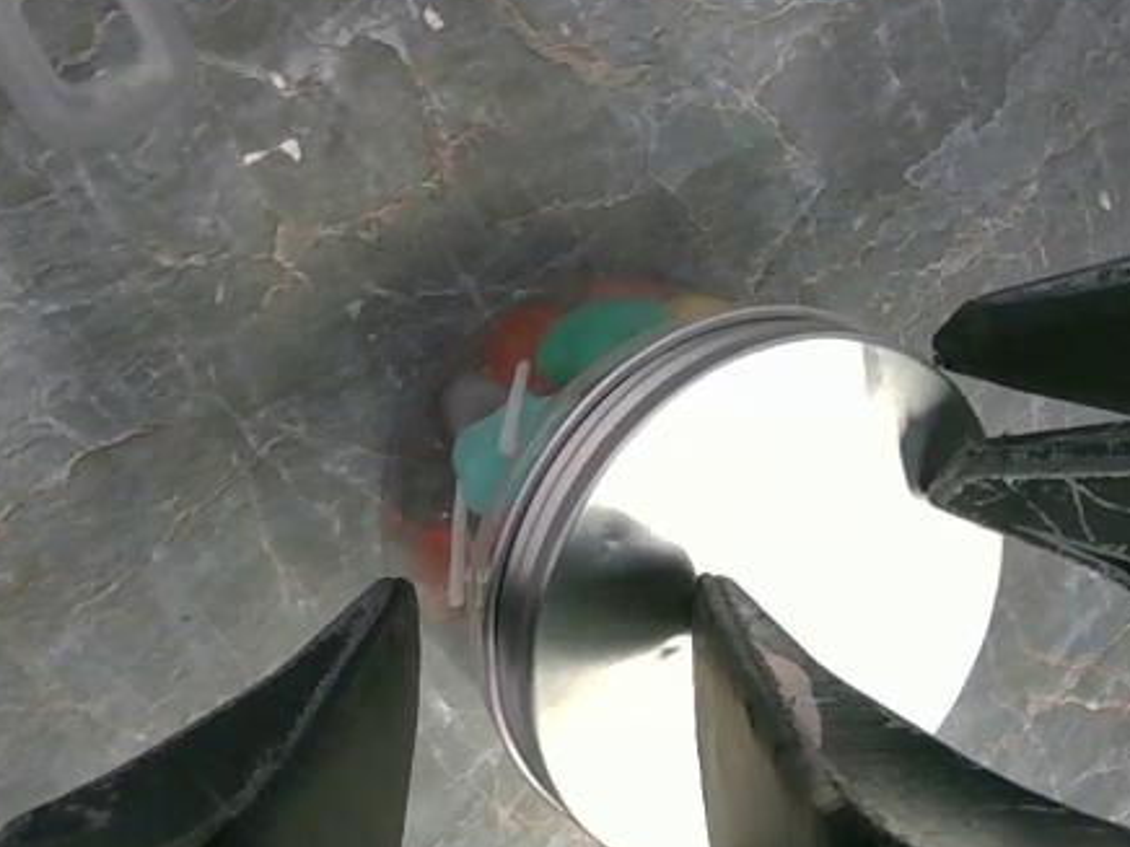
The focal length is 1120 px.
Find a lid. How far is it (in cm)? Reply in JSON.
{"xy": [719, 459], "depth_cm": 14.5}
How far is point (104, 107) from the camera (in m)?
0.164
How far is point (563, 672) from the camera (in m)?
0.142
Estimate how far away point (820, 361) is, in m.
0.148
